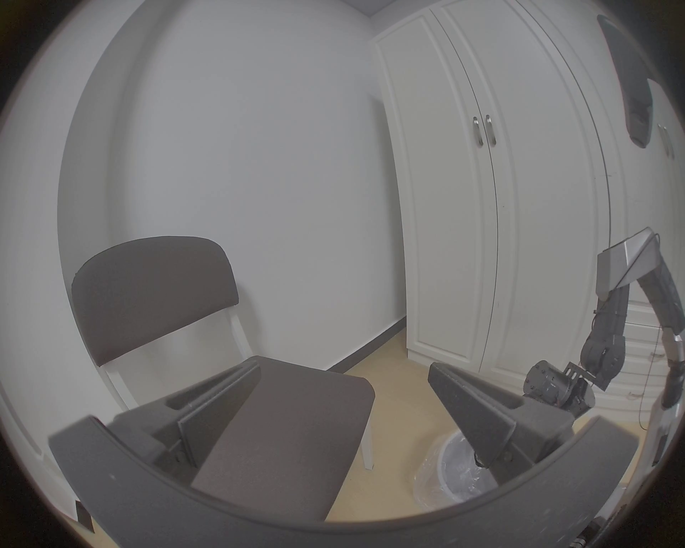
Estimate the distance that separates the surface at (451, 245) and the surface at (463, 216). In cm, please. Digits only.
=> 12.0
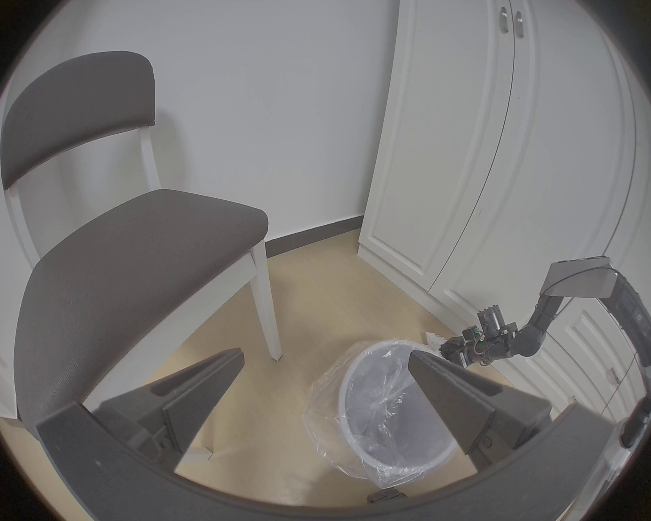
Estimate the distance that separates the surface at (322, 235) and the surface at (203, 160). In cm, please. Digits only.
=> 67.6
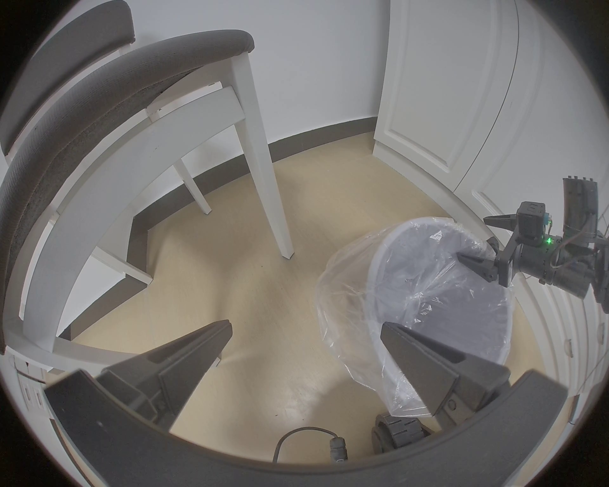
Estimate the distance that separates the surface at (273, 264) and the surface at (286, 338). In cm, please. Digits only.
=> 19.2
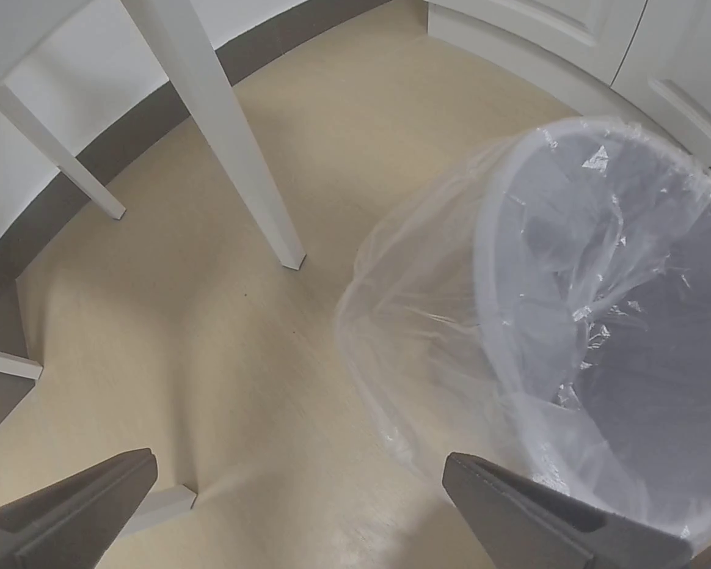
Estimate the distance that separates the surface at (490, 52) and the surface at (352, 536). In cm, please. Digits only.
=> 83.6
